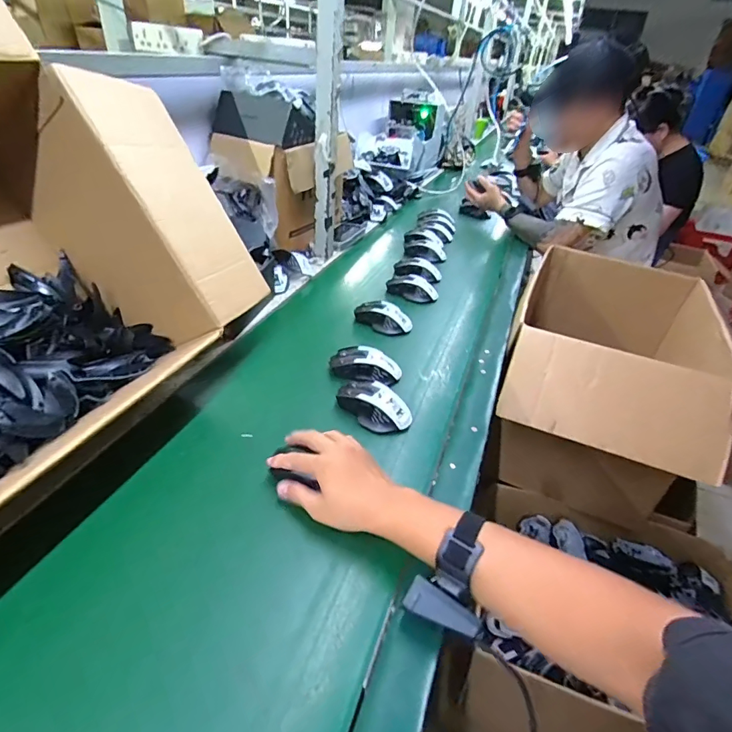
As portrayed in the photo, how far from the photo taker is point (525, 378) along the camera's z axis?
774 millimetres

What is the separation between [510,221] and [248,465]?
3.846 feet

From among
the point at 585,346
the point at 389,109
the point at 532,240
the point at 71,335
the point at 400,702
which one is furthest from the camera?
the point at 389,109

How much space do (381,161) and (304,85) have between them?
73.2 cm

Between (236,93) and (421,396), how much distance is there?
79.6 cm

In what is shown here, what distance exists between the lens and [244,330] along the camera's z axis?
2.685 ft

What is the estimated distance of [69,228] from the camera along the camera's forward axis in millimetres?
624

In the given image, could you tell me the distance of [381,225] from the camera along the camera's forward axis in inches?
55.26

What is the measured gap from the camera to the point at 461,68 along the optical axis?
241.2 centimetres

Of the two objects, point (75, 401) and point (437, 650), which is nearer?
point (437, 650)

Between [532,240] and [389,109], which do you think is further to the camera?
[389,109]

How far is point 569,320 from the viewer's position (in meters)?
1.386

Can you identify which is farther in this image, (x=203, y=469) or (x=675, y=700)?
(x=203, y=469)

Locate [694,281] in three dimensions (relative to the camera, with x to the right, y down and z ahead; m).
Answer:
(0.816, -0.210, 1.090)

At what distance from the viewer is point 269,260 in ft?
2.858

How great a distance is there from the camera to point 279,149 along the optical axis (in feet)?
3.034

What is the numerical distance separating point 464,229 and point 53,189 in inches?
51.31

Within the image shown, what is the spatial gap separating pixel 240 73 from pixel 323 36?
0.690 feet

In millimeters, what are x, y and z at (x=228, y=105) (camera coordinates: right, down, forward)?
(-302, -573, 966)

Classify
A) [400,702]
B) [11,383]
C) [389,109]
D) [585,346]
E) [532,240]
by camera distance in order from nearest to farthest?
1. [400,702]
2. [11,383]
3. [585,346]
4. [532,240]
5. [389,109]

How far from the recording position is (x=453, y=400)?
2.269 feet

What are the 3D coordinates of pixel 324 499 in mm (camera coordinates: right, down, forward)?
(-44, 145, 475)

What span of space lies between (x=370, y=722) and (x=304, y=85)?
1103mm
